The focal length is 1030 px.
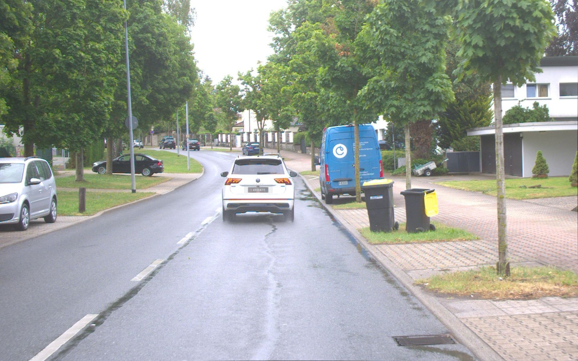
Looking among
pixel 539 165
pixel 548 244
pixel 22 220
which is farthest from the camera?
pixel 539 165

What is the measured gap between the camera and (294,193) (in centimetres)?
2499

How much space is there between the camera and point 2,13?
62.5 ft

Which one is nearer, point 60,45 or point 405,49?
point 405,49

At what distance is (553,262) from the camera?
14.4 metres

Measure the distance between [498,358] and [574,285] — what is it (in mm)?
3840

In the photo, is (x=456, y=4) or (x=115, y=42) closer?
(x=456, y=4)

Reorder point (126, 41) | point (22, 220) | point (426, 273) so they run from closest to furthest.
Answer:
point (426, 273) < point (22, 220) < point (126, 41)

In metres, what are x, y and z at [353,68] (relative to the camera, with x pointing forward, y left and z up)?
(30.85, -1.99, 3.23)

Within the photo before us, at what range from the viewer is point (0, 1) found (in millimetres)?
18785

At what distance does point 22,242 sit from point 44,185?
4.07 metres

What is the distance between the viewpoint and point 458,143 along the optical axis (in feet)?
221

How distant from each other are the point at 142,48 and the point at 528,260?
36745 millimetres

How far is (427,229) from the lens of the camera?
19.9 meters

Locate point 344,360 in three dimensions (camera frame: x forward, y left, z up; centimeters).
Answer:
(807, -45, -143)

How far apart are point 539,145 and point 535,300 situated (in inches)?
1614

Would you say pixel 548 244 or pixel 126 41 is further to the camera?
pixel 126 41

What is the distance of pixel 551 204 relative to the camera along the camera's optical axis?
94.4 feet

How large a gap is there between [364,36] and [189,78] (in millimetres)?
29026

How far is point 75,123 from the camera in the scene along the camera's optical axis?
130ft

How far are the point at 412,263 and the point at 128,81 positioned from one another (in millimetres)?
35912

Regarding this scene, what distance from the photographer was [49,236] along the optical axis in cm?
2165

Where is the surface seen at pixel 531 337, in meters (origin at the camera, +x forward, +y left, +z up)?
(8.76, -2.08, -1.36)
